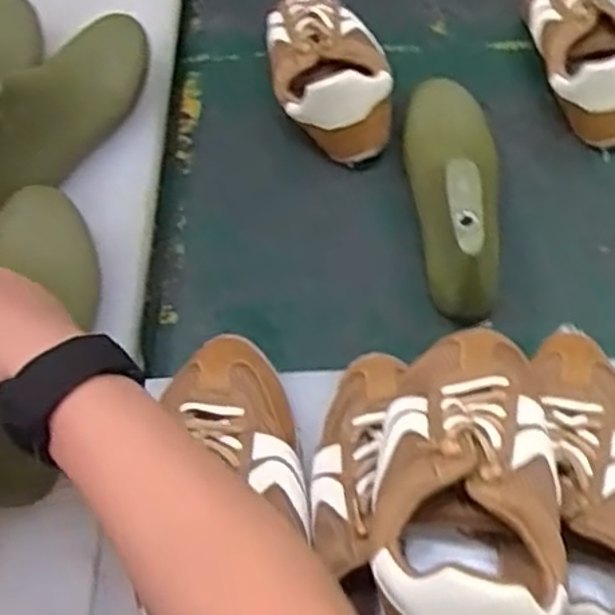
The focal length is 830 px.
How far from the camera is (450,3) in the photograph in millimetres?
920

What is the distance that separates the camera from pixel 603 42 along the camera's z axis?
2.570ft

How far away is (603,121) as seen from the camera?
0.78 m

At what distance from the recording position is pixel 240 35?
2.968ft

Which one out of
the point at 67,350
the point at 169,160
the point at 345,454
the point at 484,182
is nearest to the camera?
the point at 67,350

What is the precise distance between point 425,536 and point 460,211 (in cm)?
28.6

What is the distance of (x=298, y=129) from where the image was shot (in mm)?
807

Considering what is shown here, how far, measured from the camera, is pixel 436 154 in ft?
2.36

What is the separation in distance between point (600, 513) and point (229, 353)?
0.28 meters

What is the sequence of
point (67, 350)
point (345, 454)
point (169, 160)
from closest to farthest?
point (67, 350), point (345, 454), point (169, 160)

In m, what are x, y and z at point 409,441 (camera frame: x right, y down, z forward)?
(0.057, 0.074, 0.455)

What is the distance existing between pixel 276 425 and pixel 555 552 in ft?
0.71

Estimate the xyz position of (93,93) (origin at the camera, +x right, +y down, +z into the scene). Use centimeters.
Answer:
(-17.9, -17.9, 73.7)

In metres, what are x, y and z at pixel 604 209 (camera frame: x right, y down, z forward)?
(0.293, -0.096, 0.806)

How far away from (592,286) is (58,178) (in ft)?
1.66

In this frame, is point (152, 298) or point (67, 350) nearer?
point (67, 350)

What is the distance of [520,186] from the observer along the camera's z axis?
84.2 cm

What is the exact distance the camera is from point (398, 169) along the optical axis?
2.618 ft

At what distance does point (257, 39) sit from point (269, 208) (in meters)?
0.22

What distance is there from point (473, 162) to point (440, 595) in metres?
0.40

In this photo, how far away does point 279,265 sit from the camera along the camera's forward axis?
0.74 meters

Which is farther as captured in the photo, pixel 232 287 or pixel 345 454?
pixel 232 287

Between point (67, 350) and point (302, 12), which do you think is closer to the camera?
point (67, 350)
